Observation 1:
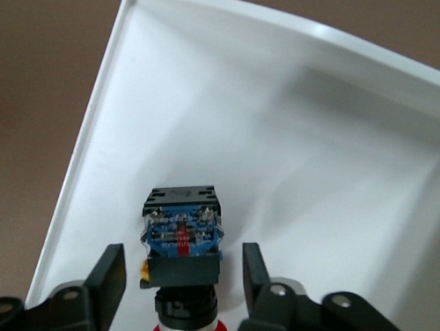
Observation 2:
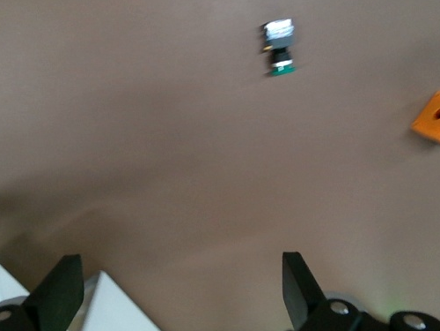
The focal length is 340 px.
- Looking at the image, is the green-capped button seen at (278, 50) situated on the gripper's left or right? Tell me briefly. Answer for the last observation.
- Right, I think.
